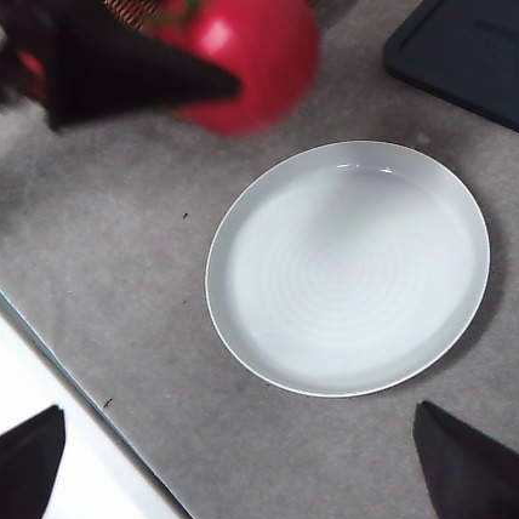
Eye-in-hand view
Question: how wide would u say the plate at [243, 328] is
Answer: Close to 18.6 centimeters.

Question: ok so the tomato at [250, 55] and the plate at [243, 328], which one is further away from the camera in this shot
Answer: The plate, I'd say.

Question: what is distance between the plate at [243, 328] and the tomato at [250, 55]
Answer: I'd say 19.2 centimeters.

